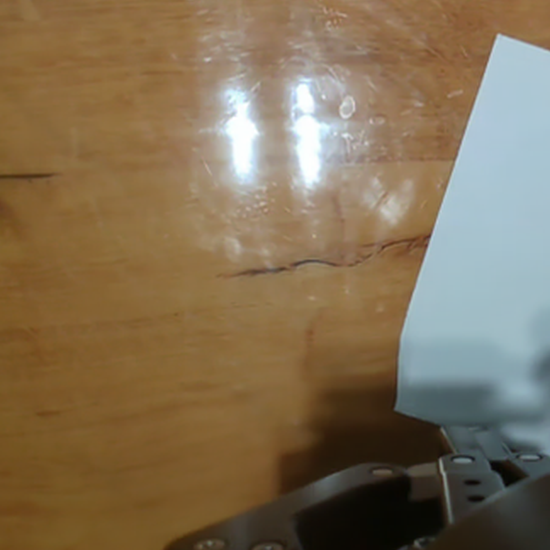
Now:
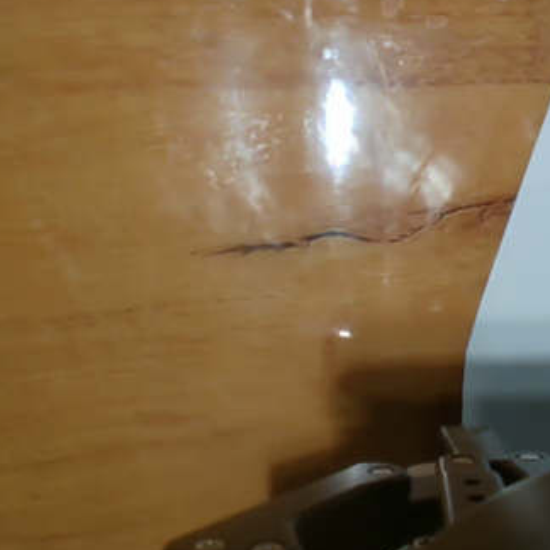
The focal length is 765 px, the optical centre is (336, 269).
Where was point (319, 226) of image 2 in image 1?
[302, 256]
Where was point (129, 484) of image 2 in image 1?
[177, 431]
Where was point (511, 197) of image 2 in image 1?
[428, 235]
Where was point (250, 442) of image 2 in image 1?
[258, 401]
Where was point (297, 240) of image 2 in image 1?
[288, 265]
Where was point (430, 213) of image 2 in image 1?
[375, 246]
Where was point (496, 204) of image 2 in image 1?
[418, 240]
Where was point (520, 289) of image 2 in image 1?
[435, 295]
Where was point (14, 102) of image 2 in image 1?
[95, 176]
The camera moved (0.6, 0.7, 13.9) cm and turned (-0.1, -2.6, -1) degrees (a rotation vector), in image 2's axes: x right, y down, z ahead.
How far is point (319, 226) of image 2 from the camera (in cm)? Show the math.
In image 1: (302, 256)
Lens distortion: small
With the camera's turn undone = (302, 256) rotated by (0.1, 2.6, 1) degrees = (337, 254)
Parallax in y = 254 − 226 = 28 px
Pixels from centre = 254 − 269 = -15 px
Depth = (focal length × move down − pixels from centre × move ahead) ÷ parallax = (765 × 0.7 − (-15) × 13.9) ÷ 28 = (535.5 − (-208.5)) ÷ 28 = 744 ÷ 28 = 26.6 cm
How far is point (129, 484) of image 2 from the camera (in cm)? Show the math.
In image 1: (177, 431)
Lens distortion: small
With the camera's turn undone = (177, 431) rotated by (0.1, 2.6, 1) degrees = (210, 426)
Parallax in x = 210 − 129 = 81 px
Pixels from centre = 210 − 336 = -126 px
Depth = (focal length × move right − pixels from centre × move ahead) ÷ parallax = (765 × 0.6 − (-126) × 13.9) ÷ 81 = (459 − (-1751.4)) ÷ 81 = 2210.4 ÷ 81 = 27.3 cm
